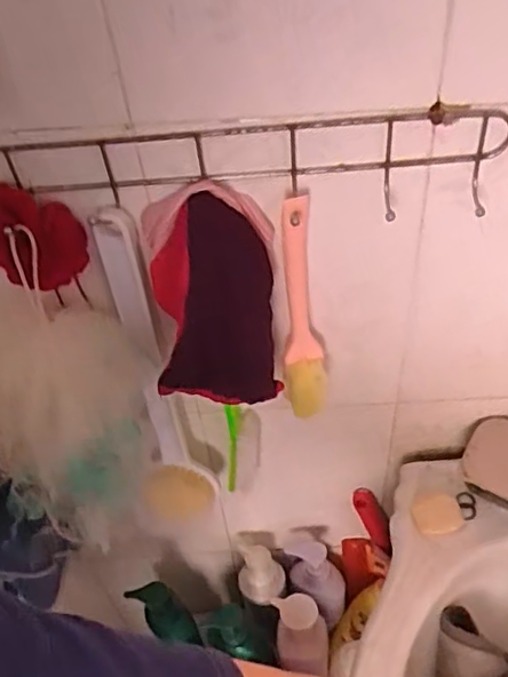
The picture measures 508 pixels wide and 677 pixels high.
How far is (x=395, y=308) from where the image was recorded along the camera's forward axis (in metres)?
0.574

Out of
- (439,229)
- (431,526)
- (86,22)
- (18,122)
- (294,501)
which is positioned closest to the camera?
(86,22)

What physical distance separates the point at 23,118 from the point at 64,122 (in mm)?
25

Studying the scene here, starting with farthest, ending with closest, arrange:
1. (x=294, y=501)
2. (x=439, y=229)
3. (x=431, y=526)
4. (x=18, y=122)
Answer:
(x=294, y=501) → (x=431, y=526) → (x=439, y=229) → (x=18, y=122)

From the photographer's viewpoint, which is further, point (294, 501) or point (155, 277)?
point (294, 501)

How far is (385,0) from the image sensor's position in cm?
41.1

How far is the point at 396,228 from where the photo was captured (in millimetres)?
511

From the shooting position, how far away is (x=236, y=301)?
0.522 m

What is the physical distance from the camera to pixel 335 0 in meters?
0.406

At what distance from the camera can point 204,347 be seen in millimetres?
539

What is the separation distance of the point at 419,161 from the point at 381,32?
0.275ft

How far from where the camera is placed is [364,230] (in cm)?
51.0

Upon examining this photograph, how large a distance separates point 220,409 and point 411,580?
0.813 ft

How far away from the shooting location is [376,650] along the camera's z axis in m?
0.562

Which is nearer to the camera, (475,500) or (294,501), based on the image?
(475,500)

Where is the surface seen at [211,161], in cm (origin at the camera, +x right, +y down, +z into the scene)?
(-2.7, -11.3, 47.7)

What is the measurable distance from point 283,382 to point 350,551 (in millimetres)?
374

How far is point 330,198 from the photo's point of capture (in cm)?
49.1

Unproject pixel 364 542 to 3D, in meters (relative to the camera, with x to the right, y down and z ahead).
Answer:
(0.143, 0.265, 0.841)

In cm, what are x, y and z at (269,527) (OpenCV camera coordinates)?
(2.0, 23.6, 81.5)

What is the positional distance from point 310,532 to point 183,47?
0.575 meters

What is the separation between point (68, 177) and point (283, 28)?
173mm

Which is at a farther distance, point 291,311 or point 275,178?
point 291,311
